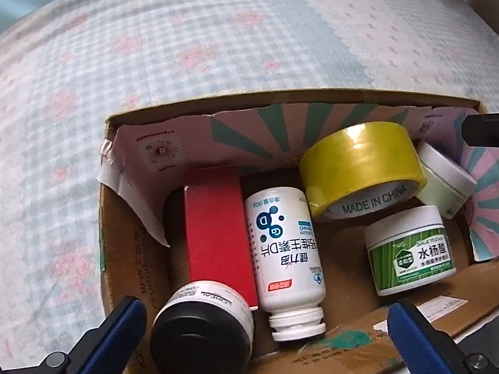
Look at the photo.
Question: With respect to the camera, is the black-lidded jar moved farther or closer when it's brought to the red box at pixel (217, 232)?
Answer: farther

Question: In terms of distance from the camera, is the white bottle closer or farther than the black-lidded jar?
Answer: farther

Question: In relation to the black-lidded jar, is the yellow tape roll right or left in the image?
Answer: right

Question: Seen from the camera, does the cardboard box at pixel (496, 299) appear farther or closer than the white lid?
Answer: closer

Question: Is the black-lidded jar on the right-hand or left-hand side of the white lid in this picture?
Answer: left

Question: Pretend the robot grabs the red box at pixel (217, 232) and brings it to the cardboard box at pixel (496, 299). Does the gripper carry it left or right in the frame?
Answer: right

Question: In the picture, would the white bottle be moved right or left to get to the black-lidded jar?
Answer: left

Question: Direction in the image for moving the yellow tape roll to the red box at pixel (217, 232)? Answer up or down.
Answer: down

